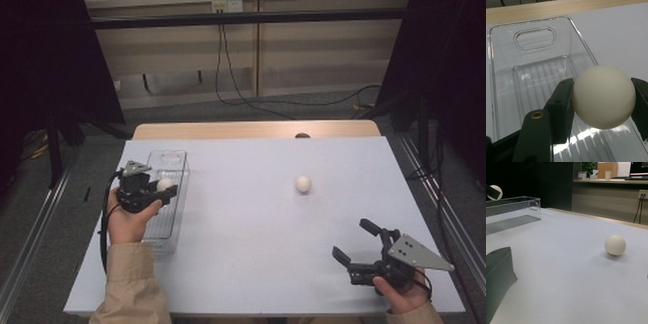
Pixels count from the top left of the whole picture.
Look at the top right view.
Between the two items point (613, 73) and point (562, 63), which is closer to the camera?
point (613, 73)

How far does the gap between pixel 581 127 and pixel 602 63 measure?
11.6cm

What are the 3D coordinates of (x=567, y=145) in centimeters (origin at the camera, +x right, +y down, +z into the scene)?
(0.2, 7.7, 17.6)

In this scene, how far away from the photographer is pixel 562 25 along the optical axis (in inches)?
8.13

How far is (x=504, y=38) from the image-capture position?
200 mm

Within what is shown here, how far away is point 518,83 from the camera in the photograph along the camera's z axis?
8.86 inches

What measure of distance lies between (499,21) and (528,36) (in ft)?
0.601

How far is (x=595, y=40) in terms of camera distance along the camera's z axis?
0.911 feet

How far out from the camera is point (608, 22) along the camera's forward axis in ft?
1.018

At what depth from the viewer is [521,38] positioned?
20.8 centimetres

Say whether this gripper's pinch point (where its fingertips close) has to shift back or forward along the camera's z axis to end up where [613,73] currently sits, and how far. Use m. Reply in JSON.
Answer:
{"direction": "back", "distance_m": 0.037}

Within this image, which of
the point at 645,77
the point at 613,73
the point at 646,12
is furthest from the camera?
the point at 646,12

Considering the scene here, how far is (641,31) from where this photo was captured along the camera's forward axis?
0.964 ft

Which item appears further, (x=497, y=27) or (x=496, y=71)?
(x=496, y=71)

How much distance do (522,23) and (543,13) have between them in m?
0.192

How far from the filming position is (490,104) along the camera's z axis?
0.212m

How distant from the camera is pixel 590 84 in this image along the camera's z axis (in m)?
0.072

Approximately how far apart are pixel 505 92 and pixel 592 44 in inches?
6.54

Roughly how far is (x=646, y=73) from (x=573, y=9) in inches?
9.70

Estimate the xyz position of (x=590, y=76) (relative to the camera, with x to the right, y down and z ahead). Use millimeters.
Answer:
(12, -2, 75)

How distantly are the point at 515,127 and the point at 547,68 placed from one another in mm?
98

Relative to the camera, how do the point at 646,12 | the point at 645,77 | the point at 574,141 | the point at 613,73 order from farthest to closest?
the point at 646,12 → the point at 645,77 → the point at 574,141 → the point at 613,73

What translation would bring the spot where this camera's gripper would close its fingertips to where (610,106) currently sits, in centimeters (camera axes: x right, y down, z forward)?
(-0.5, 0.5, -4.3)

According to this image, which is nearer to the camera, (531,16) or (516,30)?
(516,30)

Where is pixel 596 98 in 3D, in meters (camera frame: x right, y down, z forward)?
(0.015, 0.008, 0.070)

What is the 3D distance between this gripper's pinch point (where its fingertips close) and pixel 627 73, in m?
0.143

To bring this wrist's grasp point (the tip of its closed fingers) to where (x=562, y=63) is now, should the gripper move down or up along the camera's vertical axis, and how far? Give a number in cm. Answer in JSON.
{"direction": "up", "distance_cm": 3.6}
